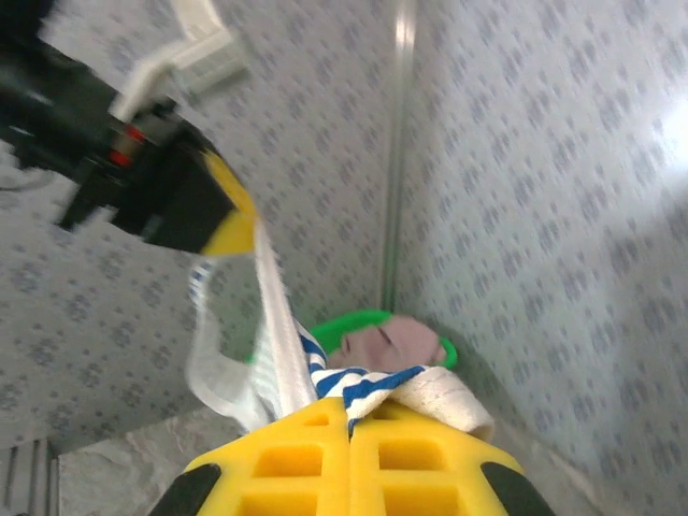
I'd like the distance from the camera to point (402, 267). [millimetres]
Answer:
1005 millimetres
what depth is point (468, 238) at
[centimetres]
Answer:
82.1 centimetres
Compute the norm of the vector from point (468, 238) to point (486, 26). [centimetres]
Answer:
37.4 centimetres
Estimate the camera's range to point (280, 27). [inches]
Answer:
28.7 inches
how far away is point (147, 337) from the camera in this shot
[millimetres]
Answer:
757 millimetres
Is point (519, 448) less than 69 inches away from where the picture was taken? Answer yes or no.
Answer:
Yes
